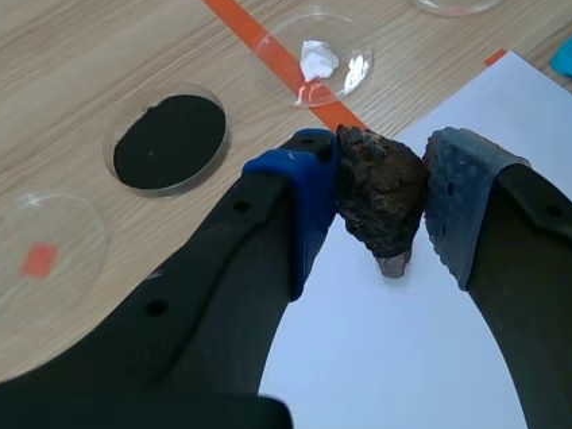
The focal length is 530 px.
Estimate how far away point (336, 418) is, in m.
0.27
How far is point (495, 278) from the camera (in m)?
0.11
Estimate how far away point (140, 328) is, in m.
0.07
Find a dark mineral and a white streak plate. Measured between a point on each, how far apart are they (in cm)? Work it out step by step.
Dark mineral: at (375, 211), depth ≈ 13.2 cm
White streak plate: at (533, 134), depth ≈ 33.7 cm
Offset across the image ≈ 11.9 cm
Depth offset = 33.7 - 13.2 = 20.5 cm
Straight-line distance = √(offset across the image² + depth offset²) = √(11.9² + 20.5²) = 23.7 cm
